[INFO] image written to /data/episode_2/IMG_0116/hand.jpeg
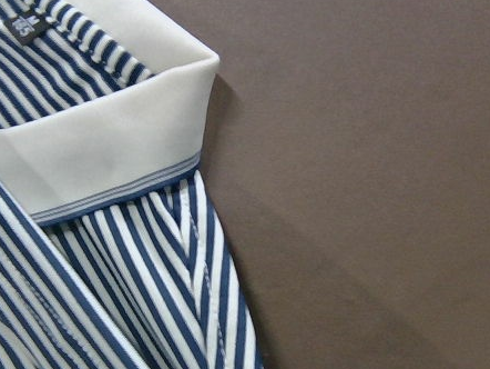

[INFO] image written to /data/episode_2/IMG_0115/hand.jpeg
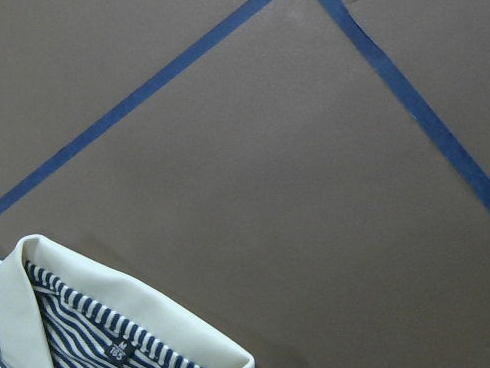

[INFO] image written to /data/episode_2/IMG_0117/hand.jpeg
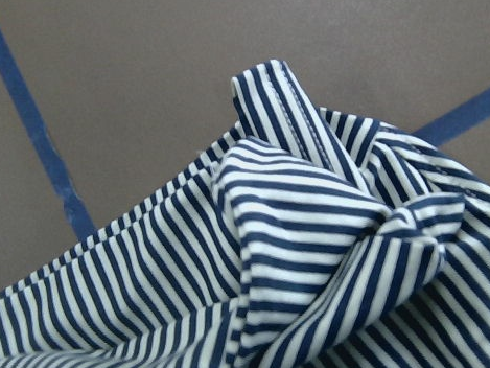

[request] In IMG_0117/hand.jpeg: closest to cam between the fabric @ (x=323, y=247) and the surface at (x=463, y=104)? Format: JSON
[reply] {"answer": "fabric @ (x=323, y=247)"}
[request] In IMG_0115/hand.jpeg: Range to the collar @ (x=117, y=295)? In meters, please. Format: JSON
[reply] {"answer_m": 0.262}
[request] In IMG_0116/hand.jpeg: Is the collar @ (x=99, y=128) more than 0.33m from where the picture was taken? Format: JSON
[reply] {"answer": false}
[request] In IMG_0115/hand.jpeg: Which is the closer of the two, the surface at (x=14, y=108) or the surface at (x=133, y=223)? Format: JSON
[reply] {"answer": "surface at (x=133, y=223)"}
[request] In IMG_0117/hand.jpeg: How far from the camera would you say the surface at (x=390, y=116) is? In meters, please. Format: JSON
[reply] {"answer_m": 0.194}
